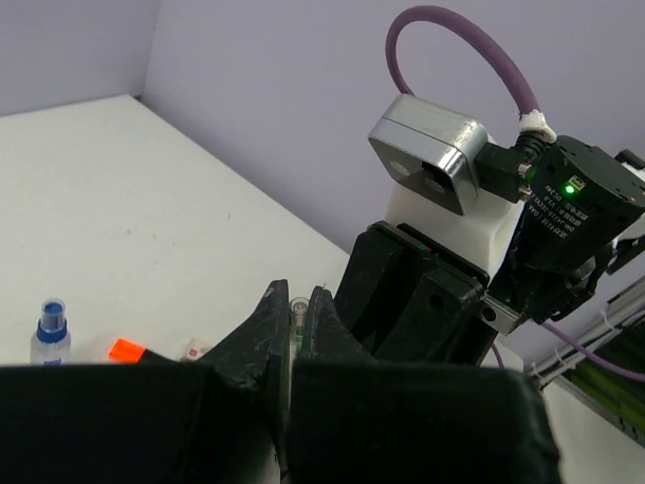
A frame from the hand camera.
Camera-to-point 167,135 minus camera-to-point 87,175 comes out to 7.0 inches.
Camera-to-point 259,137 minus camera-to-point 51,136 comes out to 6.4 inches.
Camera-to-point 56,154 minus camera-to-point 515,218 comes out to 18.8 inches.
